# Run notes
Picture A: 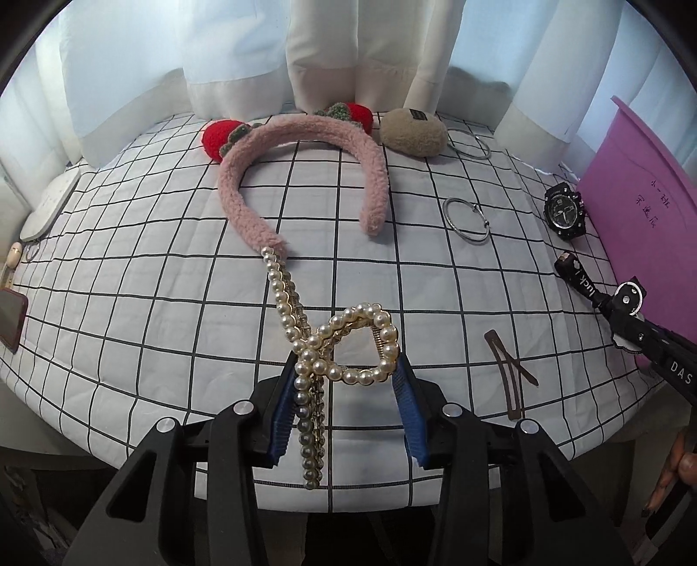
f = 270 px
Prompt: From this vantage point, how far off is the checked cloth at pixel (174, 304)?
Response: 6.7 inches.

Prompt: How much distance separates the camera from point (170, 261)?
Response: 7.4 inches.

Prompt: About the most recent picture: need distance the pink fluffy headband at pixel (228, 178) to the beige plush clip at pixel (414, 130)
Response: 7.4 inches.

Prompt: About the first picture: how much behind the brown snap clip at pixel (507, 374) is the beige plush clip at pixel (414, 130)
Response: 2.6 inches.

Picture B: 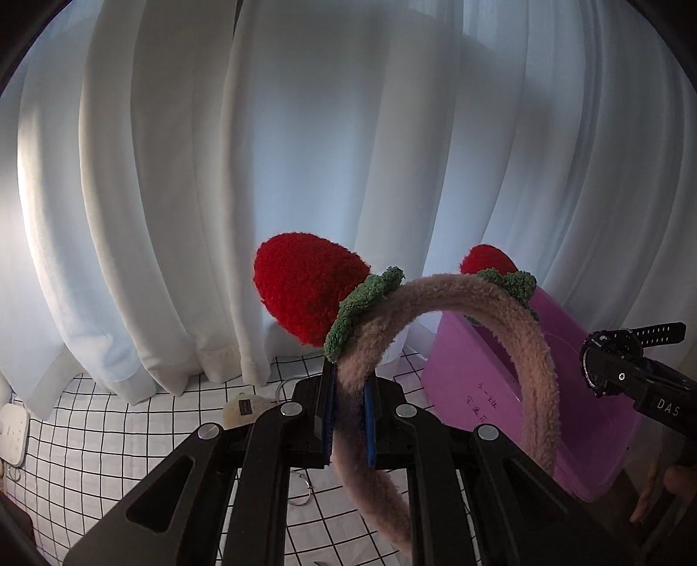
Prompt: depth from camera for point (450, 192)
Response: 13.9 inches.

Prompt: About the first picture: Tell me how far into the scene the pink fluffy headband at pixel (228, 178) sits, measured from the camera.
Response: 7.9 inches.

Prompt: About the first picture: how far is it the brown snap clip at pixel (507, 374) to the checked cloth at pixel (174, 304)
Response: 10.1 inches.

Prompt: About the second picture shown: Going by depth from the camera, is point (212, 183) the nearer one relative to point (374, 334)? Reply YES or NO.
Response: NO.

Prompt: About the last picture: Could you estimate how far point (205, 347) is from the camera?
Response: 13.6 inches.

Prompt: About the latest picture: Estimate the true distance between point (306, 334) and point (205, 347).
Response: 11.9 inches.

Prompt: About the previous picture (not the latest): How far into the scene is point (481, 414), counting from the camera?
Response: 6.1 inches.

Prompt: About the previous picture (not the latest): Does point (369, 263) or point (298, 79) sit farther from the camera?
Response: Point (298, 79).

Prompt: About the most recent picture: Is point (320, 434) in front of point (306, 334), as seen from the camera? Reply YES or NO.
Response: YES.

